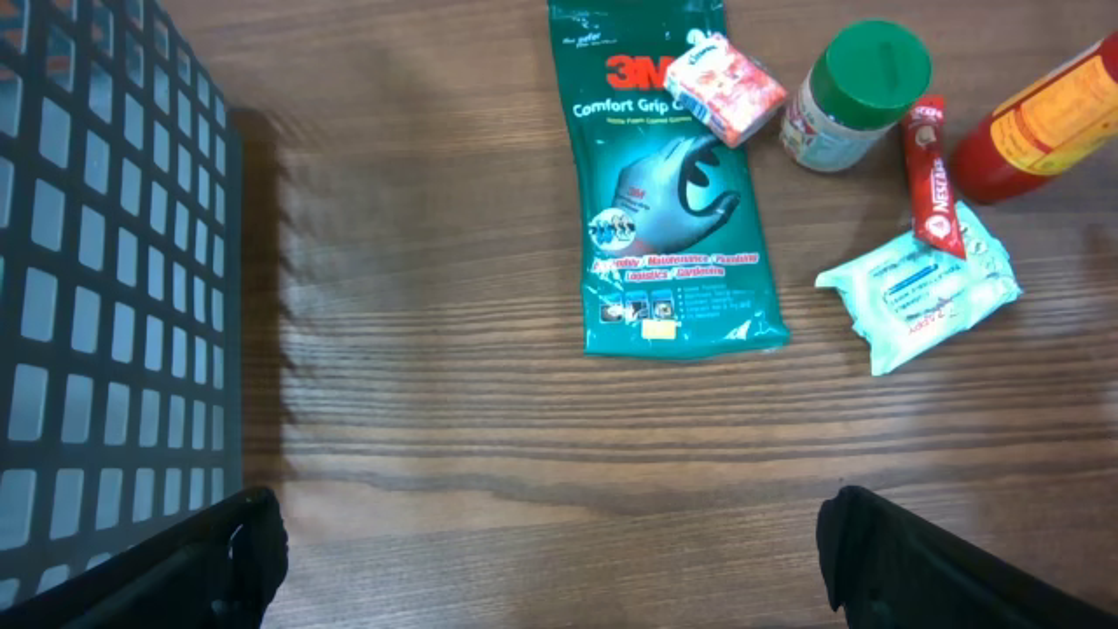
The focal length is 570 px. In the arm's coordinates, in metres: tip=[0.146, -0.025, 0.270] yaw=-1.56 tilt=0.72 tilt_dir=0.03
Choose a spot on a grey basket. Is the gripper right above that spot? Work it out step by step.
Grey basket: at (117, 138)
Where the gripper would land: (563, 481)
Gap right in the image: about -0.216 m
Gap up in the image: about 0.158 m
Image right, in the arm's axes = (cos(yaw), sin(yaw)) = (cos(-1.56), sin(-1.56)) = (0.011, -1.000)
Image up, in the arm's axes = (-sin(yaw), cos(yaw)) = (1.000, 0.011)
Move = gap right * image right + gap up * image up = -0.216 * (0.011, -1.000) + 0.158 * (1.000, 0.011) = (0.156, 0.218) m
New position = tip + move = (0.146, -0.025) + (0.156, 0.218) = (0.302, 0.193) m
Length of the move = sqrt(0.156^2 + 0.218^2) = 0.268 m
Lined up (within 0.02 m)? 0.268 >= 0.02, so no
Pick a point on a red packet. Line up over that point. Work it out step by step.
Red packet: at (921, 124)
Where the gripper would land: (563, 481)
Gap right in the image: about 0.258 m
Gap up in the image: about 0.251 m
Image right, in the arm's axes = (cos(yaw), sin(yaw)) = (cos(-1.56), sin(-1.56)) = (0.011, -1.000)
Image up, in the arm's axes = (-sin(yaw), cos(yaw)) = (1.000, 0.011)
Move = gap right * image right + gap up * image up = 0.258 * (0.011, -1.000) + 0.251 * (1.000, 0.011) = (0.254, -0.255) m
New position = tip + move = (0.146, -0.025) + (0.254, -0.255) = (0.400, -0.280) m
Length of the move = sqrt(0.254^2 + (-0.255)^2) = 0.360 m
Lined up to begin with (within 0.02 m)? 0.360 >= 0.02, so no
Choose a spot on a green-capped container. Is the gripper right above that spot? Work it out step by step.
Green-capped container: at (867, 81)
Where the gripper would land: (563, 481)
Gap right in the image: about 0.185 m
Gap up in the image: about 0.239 m
Image right, in the arm's axes = (cos(yaw), sin(yaw)) = (cos(-1.56), sin(-1.56)) = (0.011, -1.000)
Image up, in the arm's axes = (-sin(yaw), cos(yaw)) = (1.000, 0.011)
Move = gap right * image right + gap up * image up = 0.185 * (0.011, -1.000) + 0.239 * (1.000, 0.011) = (0.241, -0.182) m
New position = tip + move = (0.146, -0.025) + (0.241, -0.182) = (0.387, -0.207) m
Length of the move = sqrt(0.241^2 + (-0.182)^2) = 0.302 m
Lined up (within 0.02 m)? 0.302 >= 0.02, so no
